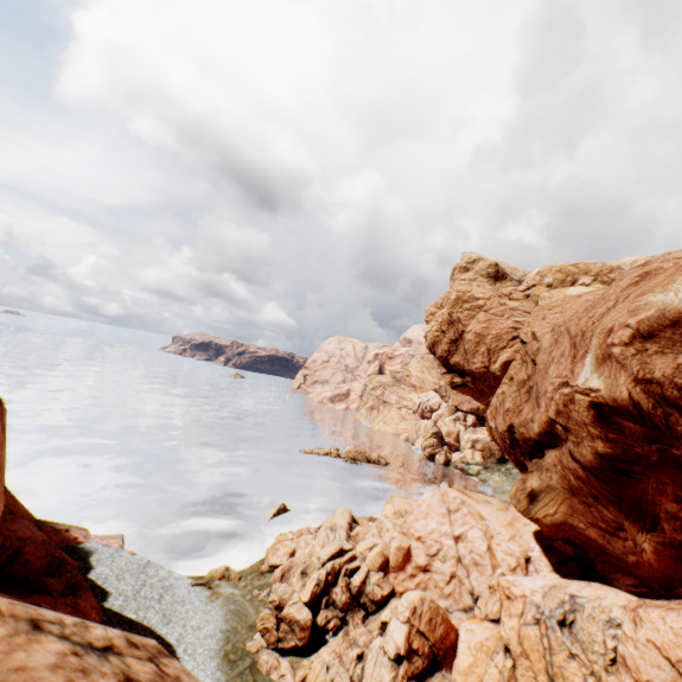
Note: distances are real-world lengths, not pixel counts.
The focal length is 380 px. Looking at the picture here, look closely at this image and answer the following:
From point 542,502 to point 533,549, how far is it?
19.1 ft

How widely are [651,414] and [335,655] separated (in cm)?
2171

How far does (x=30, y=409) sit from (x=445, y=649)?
73.4m

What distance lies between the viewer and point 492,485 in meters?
72.8

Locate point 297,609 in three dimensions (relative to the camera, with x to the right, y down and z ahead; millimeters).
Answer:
(-2692, 16875, 24214)

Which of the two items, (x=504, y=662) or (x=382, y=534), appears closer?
(x=504, y=662)

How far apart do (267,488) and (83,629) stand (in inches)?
1932

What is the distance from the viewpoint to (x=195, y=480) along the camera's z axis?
49080 mm

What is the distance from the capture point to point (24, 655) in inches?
157

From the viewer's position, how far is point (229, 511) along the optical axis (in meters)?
42.3

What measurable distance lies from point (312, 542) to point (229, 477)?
943 inches

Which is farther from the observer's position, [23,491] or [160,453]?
[160,453]

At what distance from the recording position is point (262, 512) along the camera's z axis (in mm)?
43603

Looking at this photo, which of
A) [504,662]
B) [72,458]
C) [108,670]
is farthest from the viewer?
[72,458]

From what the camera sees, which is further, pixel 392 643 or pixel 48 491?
pixel 48 491

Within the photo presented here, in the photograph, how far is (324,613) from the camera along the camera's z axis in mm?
25628

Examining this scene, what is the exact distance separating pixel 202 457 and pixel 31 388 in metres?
49.1

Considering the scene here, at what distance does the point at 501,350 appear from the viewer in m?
50.3

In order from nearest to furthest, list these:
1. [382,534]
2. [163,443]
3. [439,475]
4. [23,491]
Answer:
[382,534] < [23,491] < [163,443] < [439,475]

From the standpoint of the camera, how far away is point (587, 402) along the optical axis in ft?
51.1

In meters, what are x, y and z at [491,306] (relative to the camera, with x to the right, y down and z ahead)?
(22.07, -4.97, 54.47)

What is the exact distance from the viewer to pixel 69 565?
22762 mm

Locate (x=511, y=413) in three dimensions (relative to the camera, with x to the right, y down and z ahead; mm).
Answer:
(10709, 4530, 23370)
